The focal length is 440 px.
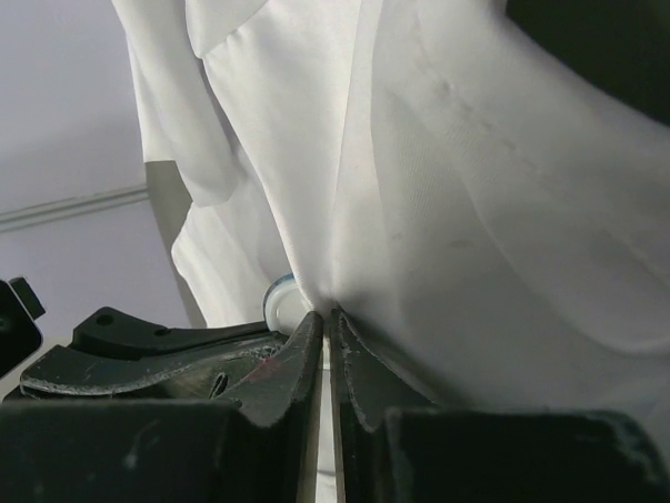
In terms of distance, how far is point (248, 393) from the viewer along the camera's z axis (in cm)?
7.9

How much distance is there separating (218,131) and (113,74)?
42.4 centimetres

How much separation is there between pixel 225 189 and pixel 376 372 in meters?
0.169

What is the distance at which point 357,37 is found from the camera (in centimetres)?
11.1

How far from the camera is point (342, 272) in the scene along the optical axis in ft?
0.488

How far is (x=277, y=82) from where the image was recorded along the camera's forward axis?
0.142 m

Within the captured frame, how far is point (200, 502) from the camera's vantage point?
0.029 meters

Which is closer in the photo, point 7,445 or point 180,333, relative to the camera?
point 7,445

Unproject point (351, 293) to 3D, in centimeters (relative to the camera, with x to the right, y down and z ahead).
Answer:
(0.6, 1.4, 14.7)

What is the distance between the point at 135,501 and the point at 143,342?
0.622 feet

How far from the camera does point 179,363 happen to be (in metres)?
0.179

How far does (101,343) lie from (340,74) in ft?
0.543

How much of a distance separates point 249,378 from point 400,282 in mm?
56

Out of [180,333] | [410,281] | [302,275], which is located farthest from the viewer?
[180,333]

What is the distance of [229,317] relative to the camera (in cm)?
38.2

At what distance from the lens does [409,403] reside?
75mm

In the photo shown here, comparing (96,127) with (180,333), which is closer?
(180,333)

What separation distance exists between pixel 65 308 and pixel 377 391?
3.231ft

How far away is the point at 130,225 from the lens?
953mm

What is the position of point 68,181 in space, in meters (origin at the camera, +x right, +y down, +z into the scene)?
(-0.491, -0.129, 0.799)

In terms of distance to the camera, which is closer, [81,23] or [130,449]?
[130,449]

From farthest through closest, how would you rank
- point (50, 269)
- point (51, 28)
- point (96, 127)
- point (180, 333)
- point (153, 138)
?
point (50, 269)
point (96, 127)
point (51, 28)
point (153, 138)
point (180, 333)

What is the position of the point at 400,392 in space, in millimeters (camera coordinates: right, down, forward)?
(12, 26, 81)
